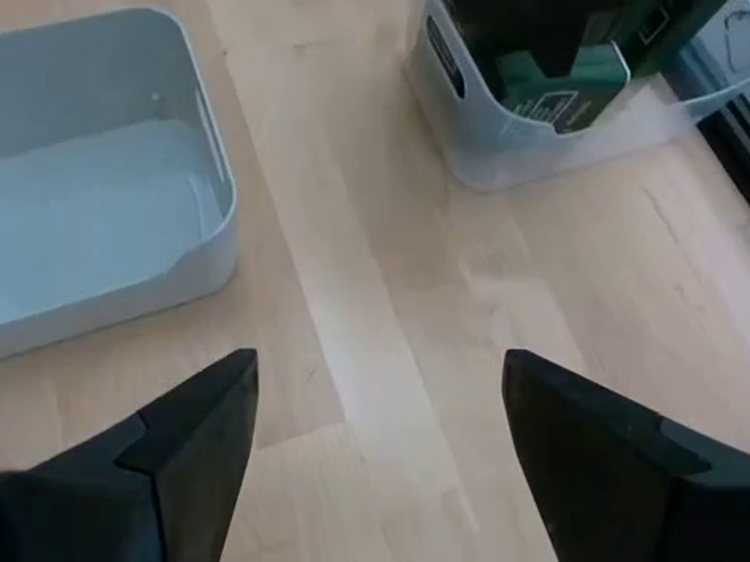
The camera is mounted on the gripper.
Left or right: where is the white bin at <30, 194> relative to the jaws?
=> left
In the approach direction, what's the distance between the fingertips and the white bin at <30, 194>?
=> 8 inches
